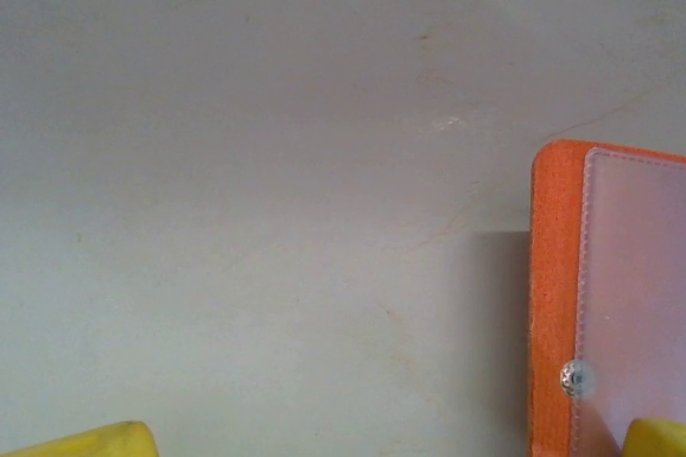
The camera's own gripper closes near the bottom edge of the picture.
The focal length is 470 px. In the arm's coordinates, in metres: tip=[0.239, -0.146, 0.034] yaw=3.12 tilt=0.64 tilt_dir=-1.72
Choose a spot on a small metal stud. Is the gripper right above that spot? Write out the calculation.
Small metal stud: at (577, 376)
Going straight down, the gripper lands at: (380, 430)
Error right in the picture ≈ 0.041 m
Error up in the picture ≈ 0.012 m
Picture right, in the arm's axes = (cos(yaw), sin(yaw)) = (cos(3.12), sin(3.12)) = (-1.000, 0.022)
Picture up, in the arm's axes = (-sin(yaw), cos(yaw)) = (-0.022, -1.000)
Move = error right · picture right + error up · picture up = 0.041 · (-1.000, 0.022) + 0.012 · (-0.022, -1.000) = (-0.041, -0.011) m
New position = tip + move = (0.239, -0.146) + (-0.041, -0.011) = (0.198, -0.157) m
Distance to move = √((-0.041)² + (-0.011)²) = 0.042 m
Lined up (within 0.02 m)? 0.042 ≥ 0.02, so no
